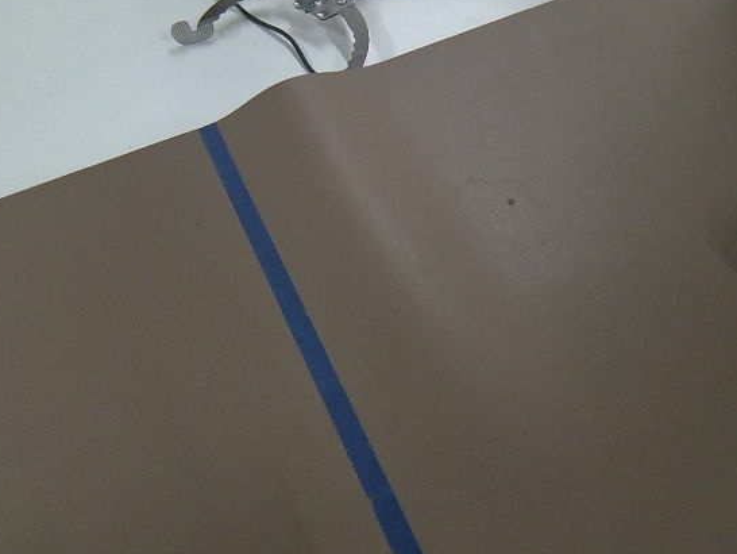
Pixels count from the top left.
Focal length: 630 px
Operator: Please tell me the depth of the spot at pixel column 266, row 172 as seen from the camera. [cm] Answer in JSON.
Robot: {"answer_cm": 32.3}
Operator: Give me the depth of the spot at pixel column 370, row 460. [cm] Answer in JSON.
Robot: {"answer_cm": 25.4}
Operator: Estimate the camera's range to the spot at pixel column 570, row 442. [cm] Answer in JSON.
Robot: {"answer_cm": 25.6}
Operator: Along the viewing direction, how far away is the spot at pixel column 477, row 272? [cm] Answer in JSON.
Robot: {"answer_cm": 29.4}
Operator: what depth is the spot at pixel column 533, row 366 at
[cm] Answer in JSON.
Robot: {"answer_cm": 27.2}
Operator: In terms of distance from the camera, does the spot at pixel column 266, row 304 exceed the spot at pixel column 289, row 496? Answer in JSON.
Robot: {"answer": true}
